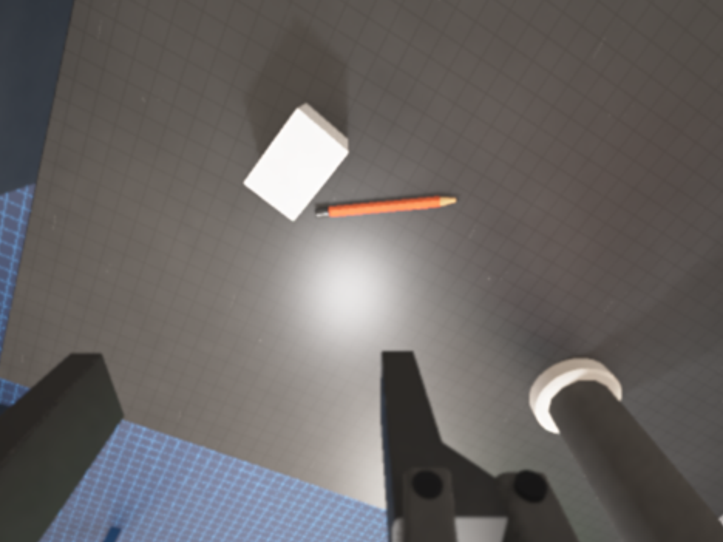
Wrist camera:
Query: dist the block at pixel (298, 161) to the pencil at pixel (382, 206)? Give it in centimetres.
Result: About 9.7 cm.
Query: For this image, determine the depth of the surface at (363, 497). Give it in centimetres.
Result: About 52.2 cm.
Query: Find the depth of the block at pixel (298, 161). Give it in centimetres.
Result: About 28.6 cm.
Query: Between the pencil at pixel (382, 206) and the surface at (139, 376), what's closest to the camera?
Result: The pencil at pixel (382, 206).
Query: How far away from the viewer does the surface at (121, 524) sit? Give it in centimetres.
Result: About 158.7 cm.
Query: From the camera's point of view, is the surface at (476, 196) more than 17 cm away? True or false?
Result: True.
